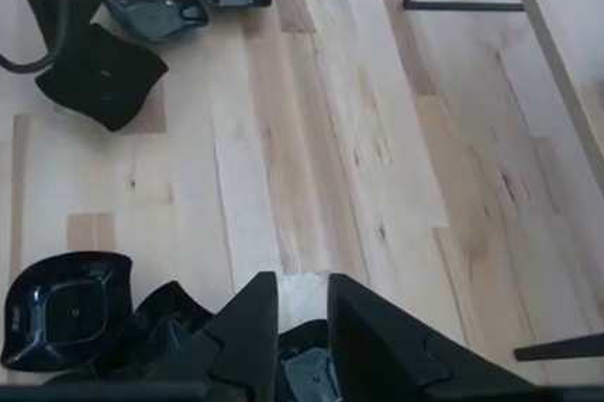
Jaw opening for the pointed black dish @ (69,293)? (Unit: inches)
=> About 3.4 inches.
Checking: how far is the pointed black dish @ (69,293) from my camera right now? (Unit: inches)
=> About 13.5 inches.
